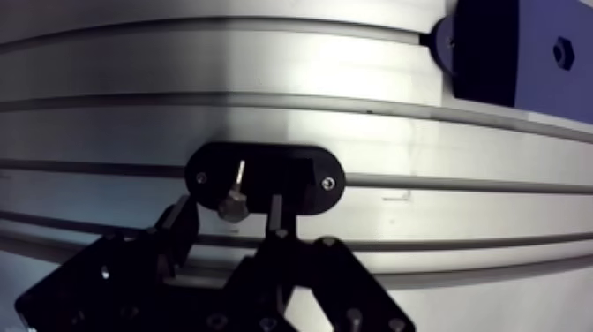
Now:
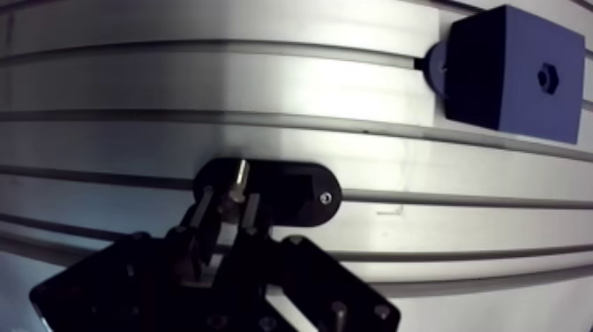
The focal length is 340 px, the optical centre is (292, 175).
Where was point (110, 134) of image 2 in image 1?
[101, 121]
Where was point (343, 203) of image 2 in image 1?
[347, 189]
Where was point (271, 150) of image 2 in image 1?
[269, 133]
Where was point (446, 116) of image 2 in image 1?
[455, 95]
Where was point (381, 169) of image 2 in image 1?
[387, 152]
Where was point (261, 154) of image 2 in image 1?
[259, 138]
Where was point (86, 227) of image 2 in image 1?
[78, 219]
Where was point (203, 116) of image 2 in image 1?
[197, 98]
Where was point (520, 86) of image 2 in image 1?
[534, 62]
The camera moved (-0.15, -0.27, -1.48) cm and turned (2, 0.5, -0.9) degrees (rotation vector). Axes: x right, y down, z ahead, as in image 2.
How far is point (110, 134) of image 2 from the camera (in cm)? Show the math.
Match in image 1: (101, 121)
Lens distortion: too large to triangulate
Depth ≈ 23.0 cm
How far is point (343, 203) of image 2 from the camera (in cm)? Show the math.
Match in image 1: (347, 189)
Lens distortion: small
Without the rotation = (347, 189) rotated by (-2, -0.5, 0.9) degrees = (344, 202)
Parallax in x = 344 − 343 = 1 px, too small to triangulate
Depth ≈ 24.5 cm
